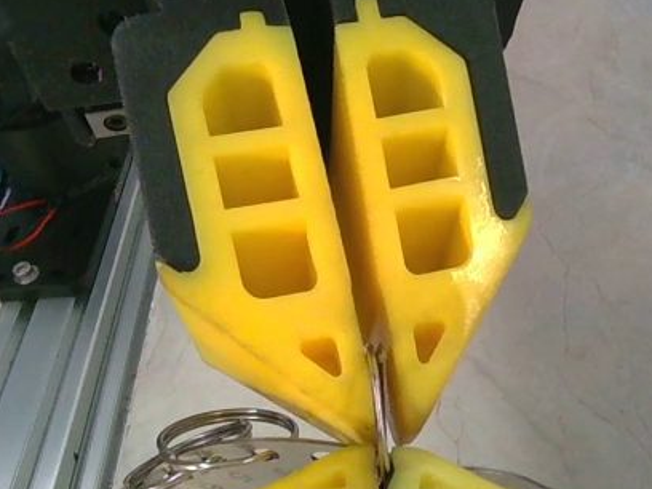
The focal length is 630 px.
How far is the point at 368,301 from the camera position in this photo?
98mm

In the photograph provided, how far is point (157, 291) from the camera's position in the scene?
1.182 ft

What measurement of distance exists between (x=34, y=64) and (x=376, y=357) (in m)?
0.082

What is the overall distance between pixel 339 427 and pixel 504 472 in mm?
199

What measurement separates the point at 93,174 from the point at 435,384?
0.355 m

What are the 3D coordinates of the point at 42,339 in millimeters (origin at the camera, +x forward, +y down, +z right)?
(346, 51, -151)

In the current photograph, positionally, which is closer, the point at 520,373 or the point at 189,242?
the point at 189,242

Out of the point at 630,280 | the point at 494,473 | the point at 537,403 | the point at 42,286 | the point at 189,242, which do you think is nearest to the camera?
the point at 189,242

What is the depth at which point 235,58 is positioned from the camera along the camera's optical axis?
0.310 ft

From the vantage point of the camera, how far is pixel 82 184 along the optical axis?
1.312 feet

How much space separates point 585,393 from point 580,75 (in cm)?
29.4

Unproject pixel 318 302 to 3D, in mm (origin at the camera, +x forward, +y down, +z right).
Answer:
(89, 8, -1)

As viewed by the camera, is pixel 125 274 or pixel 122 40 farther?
pixel 125 274

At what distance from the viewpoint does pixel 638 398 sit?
0.286 metres

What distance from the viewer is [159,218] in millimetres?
89

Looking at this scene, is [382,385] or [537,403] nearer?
[382,385]

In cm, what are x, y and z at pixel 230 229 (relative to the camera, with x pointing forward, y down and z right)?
(9.0, -0.2, -1.3)

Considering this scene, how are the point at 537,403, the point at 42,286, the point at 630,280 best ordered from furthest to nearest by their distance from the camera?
the point at 42,286 → the point at 630,280 → the point at 537,403

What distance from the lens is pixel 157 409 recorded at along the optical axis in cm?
30.8

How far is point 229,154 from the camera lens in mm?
91

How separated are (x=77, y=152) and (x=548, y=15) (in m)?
0.424

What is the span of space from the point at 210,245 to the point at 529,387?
0.808ft

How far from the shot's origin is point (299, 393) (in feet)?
0.290
